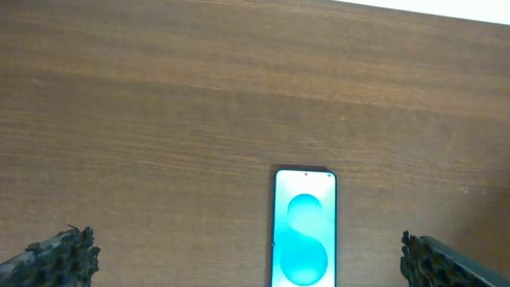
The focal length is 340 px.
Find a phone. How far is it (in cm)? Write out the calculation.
Location: (305, 188)
Edges: (272, 240), (335, 242)
Apparent size = √((335 - 272)² + (242 - 240)²) = 63 px
Actual size ≈ 7.5 cm
Depth = focal length × actual size / apparent size = 340 × 7.5 / 63 = 40.5 cm
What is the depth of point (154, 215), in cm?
38.7
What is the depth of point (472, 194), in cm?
43.9
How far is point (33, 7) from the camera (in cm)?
42.4
